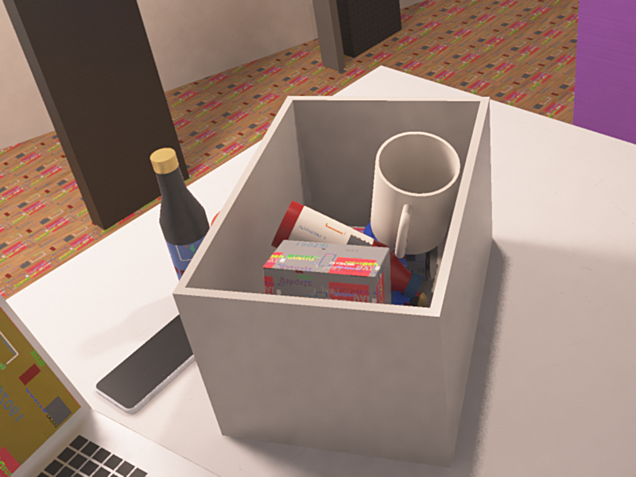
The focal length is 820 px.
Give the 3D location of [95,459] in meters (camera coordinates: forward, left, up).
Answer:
(0.909, 0.248, -0.247)

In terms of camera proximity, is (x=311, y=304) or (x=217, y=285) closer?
(x=311, y=304)

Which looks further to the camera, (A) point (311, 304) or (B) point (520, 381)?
(B) point (520, 381)

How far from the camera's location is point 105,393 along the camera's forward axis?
99.3 centimetres

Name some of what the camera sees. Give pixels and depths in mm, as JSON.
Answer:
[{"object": "phone", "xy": [148, 368], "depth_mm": 1015}, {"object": "mug", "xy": [417, 175], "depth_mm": 977}]

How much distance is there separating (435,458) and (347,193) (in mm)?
416

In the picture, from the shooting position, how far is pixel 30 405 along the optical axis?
0.925 meters

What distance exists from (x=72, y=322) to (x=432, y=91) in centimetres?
74.6

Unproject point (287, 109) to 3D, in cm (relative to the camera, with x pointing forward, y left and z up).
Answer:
(104.1, 3.9, 16.5)

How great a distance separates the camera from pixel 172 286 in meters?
1.145

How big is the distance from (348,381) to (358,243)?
16.5 centimetres

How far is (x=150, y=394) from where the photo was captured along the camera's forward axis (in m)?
0.982

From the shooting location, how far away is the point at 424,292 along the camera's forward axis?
41.55 inches

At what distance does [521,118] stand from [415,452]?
695 mm

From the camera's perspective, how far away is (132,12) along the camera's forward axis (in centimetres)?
269.0

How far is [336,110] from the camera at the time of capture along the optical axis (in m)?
1.050

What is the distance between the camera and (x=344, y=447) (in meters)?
0.876

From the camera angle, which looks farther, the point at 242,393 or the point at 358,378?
the point at 242,393
